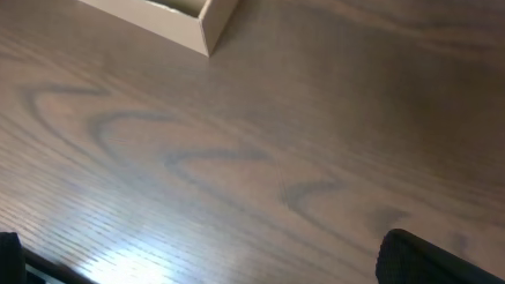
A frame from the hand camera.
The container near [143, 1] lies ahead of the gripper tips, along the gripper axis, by 29.6 centimeters.
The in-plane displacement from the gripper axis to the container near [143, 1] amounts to 5.3 centimeters to the left and 2.8 centimeters up.
